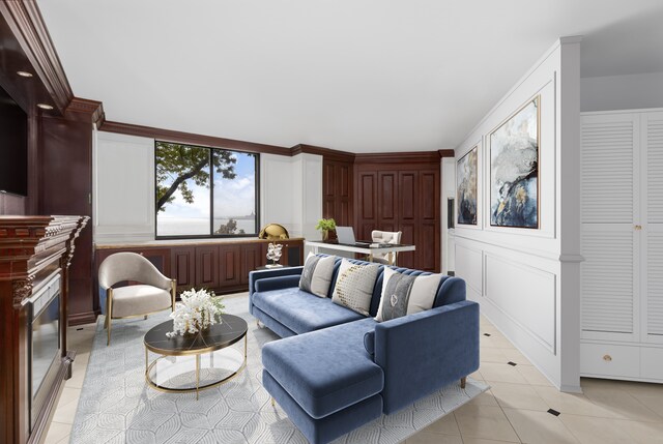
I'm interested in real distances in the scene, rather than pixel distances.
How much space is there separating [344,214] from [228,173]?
2.64m

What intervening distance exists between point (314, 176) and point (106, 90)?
366 cm

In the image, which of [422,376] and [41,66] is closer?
[422,376]

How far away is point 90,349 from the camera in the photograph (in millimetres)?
3227

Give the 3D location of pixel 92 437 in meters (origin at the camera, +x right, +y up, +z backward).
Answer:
(-1.49, -1.34, -1.94)

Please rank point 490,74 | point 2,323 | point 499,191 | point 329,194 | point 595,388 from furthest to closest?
point 329,194
point 499,191
point 490,74
point 595,388
point 2,323

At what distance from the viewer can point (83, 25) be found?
240 cm

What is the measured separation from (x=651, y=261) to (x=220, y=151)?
19.8ft

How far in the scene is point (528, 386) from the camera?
255 cm

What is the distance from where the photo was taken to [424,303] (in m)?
2.38

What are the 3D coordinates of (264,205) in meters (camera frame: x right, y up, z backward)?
(-1.33, 0.33, -6.22)

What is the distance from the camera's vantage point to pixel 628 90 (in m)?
3.05

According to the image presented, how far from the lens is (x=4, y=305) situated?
5.00 feet

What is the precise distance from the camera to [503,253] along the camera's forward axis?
3.65 meters

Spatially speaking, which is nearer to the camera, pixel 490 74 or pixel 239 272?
pixel 490 74

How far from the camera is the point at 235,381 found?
258 cm

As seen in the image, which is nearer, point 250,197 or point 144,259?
point 144,259

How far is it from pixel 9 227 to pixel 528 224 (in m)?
3.78

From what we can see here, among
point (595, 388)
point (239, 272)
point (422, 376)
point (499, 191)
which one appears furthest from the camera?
point (239, 272)

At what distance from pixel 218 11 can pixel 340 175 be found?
4853mm

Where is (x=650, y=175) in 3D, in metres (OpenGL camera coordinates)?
(2.62, 0.38, -2.56)

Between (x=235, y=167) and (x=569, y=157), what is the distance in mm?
5230

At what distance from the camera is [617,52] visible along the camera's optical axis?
2715mm
